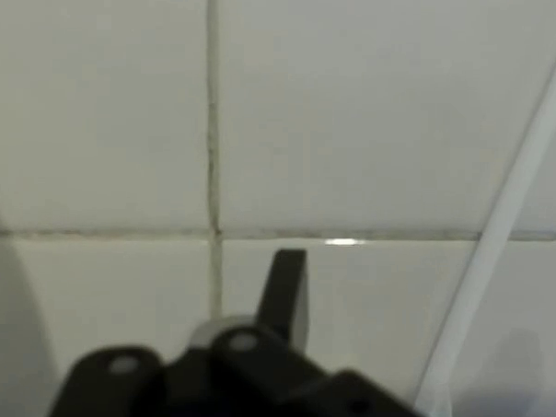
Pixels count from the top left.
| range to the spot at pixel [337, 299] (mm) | 199 |
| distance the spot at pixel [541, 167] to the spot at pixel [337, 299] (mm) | 72 |
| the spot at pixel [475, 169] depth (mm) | 191 |
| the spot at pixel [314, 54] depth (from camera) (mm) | 190 |
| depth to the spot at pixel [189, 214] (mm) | 197 |
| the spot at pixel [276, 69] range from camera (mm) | 191 |
